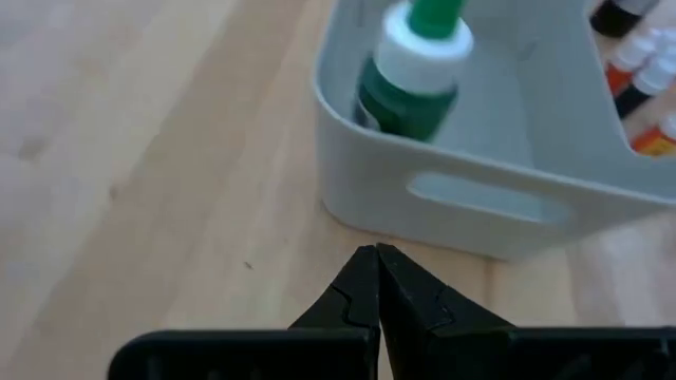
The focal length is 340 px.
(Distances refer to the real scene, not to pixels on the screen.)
direct distance pixel (423, 252)–pixel (620, 34) = 29.4 cm
estimated depth of pixel (429, 67) = 10.2 cm
pixel (429, 67) to pixel (175, 92) dist = 17.1 cm
